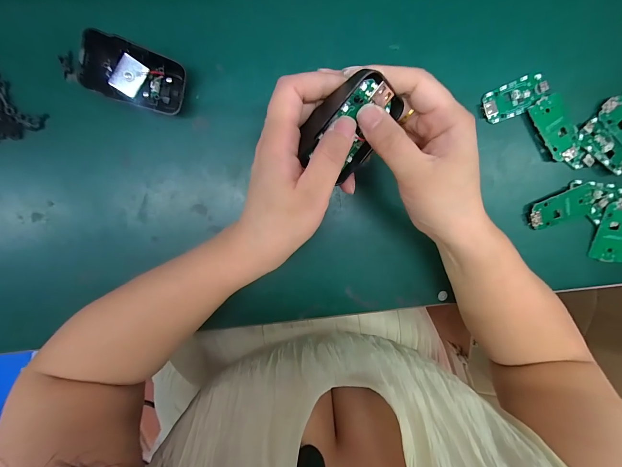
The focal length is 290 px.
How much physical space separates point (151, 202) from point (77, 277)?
9.9cm

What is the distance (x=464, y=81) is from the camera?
0.278 meters

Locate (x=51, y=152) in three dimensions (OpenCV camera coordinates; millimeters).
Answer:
(-230, -72, 260)

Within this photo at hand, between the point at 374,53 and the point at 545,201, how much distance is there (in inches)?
8.68

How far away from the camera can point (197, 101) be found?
0.260 meters

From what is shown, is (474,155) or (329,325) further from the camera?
(329,325)

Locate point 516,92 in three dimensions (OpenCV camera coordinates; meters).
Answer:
(0.193, -0.132, 0.276)

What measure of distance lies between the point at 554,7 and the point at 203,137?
35.1 cm

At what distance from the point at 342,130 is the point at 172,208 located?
176 millimetres

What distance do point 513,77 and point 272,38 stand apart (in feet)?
0.744

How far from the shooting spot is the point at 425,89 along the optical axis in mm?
180

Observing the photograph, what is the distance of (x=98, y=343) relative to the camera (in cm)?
20.9

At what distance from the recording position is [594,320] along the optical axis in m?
0.661

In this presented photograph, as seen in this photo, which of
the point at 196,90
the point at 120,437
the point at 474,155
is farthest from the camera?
the point at 196,90

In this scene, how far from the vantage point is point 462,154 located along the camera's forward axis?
0.587 feet

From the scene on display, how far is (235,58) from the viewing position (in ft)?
0.854

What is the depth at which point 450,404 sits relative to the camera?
19.4 centimetres

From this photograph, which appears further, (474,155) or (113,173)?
(113,173)

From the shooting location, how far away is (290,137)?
172 mm

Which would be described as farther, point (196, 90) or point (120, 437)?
point (196, 90)

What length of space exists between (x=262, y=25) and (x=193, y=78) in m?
0.079

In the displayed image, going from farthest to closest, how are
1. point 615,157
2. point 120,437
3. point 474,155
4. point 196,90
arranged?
1. point 615,157
2. point 196,90
3. point 120,437
4. point 474,155

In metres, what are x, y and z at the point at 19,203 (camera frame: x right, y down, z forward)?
(-0.259, -0.027, 0.262)
